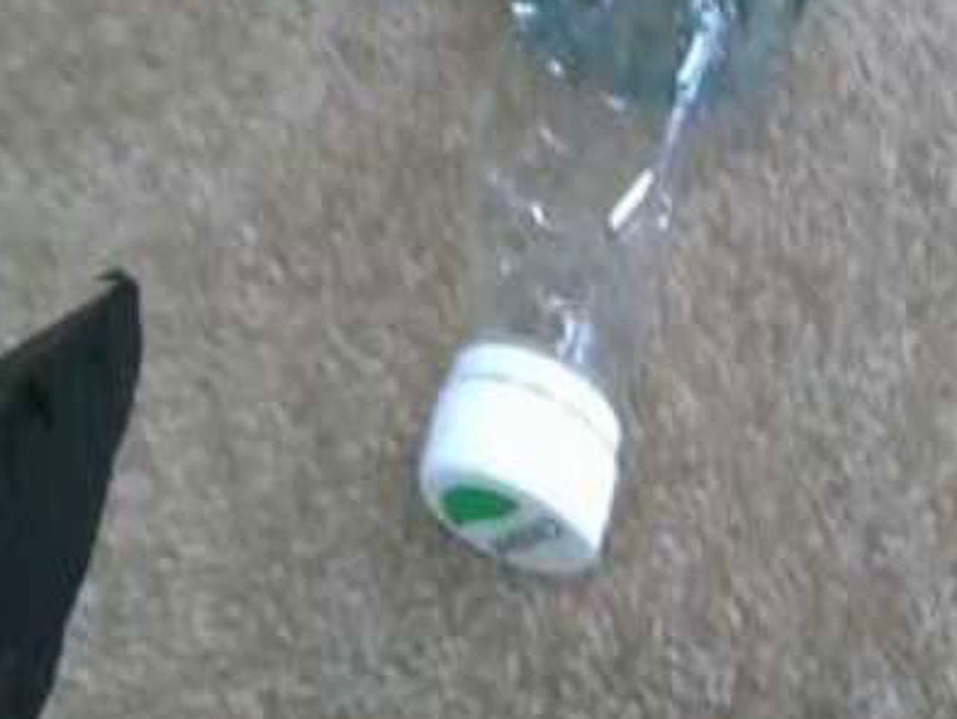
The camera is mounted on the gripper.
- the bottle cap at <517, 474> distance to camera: 18.6 centimetres
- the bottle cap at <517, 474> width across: 3.1 centimetres
